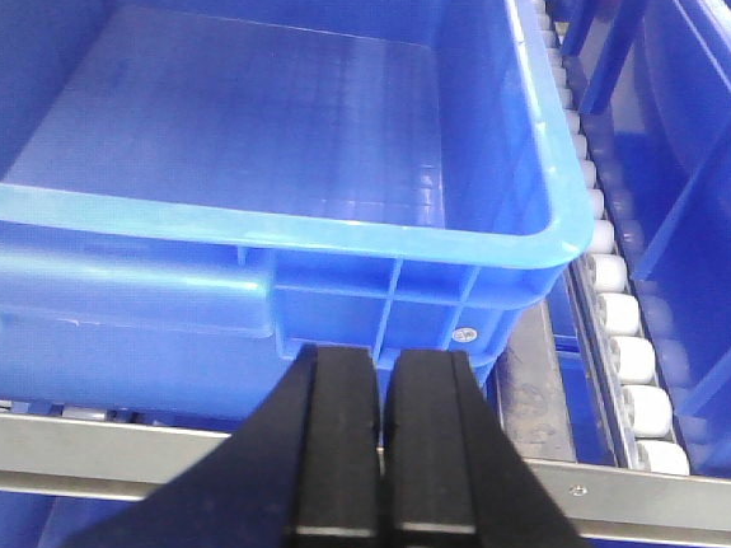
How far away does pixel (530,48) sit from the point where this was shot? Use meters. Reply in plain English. From where the picture was taken, pixel (530,48) is about 0.293 meters away.
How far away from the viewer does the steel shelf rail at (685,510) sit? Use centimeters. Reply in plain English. Seen from the camera, the steel shelf rail at (685,510) lies at a depth of 34.1 centimeters.
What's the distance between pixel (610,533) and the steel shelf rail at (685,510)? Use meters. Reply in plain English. As the crow flies, pixel (610,533) to the steel shelf rail at (685,510) is 0.052 meters.
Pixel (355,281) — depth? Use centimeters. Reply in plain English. The camera is separated from pixel (355,281) by 21.9 centimeters.
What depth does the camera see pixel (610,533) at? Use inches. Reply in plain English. In camera coordinates, pixel (610,533) has a depth of 14.8 inches.
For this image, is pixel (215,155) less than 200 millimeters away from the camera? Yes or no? No
